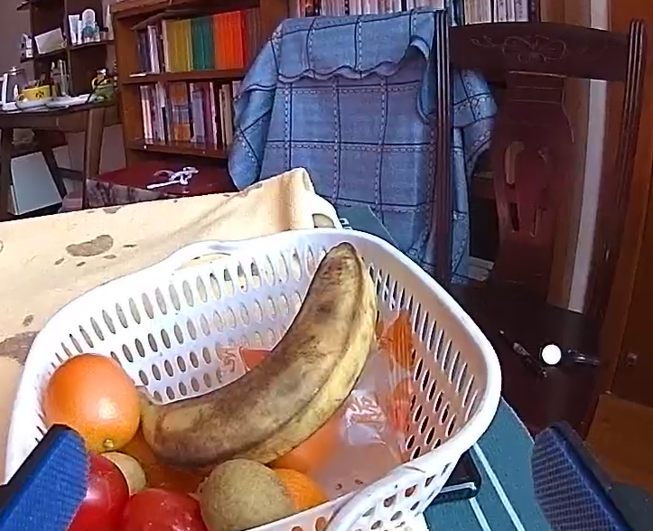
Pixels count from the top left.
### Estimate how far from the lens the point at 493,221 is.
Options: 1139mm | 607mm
1139mm

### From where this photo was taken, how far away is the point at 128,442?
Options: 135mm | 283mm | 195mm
195mm

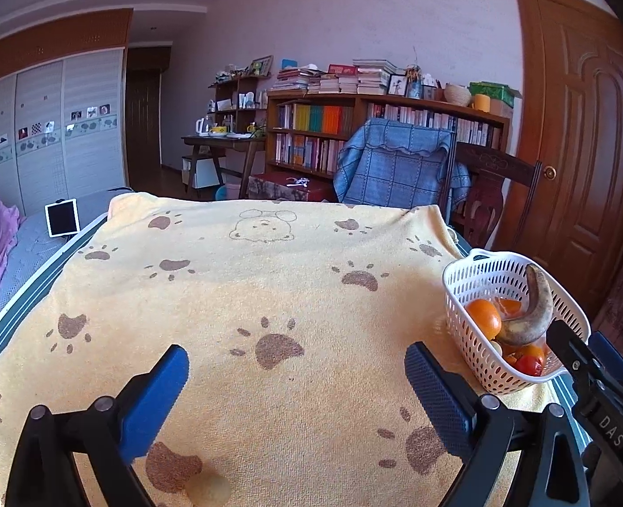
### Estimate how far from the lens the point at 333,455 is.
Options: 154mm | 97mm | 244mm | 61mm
154mm

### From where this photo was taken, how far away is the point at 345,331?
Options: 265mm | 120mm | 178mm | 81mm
265mm

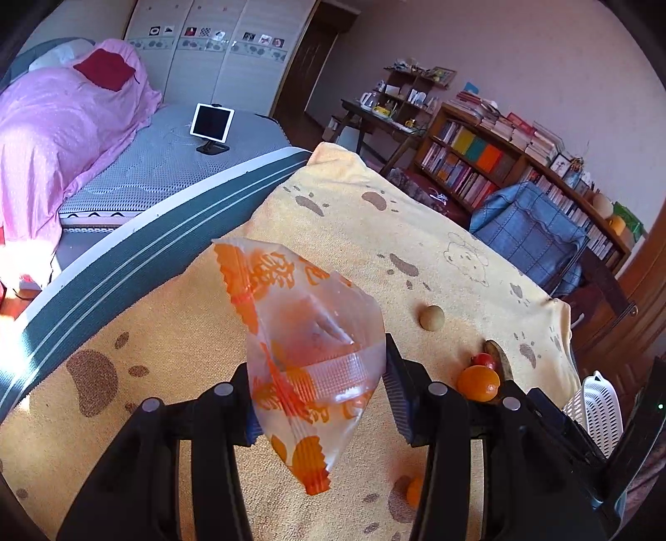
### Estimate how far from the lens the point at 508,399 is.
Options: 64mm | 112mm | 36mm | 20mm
64mm

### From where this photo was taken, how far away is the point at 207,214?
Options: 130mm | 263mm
263mm

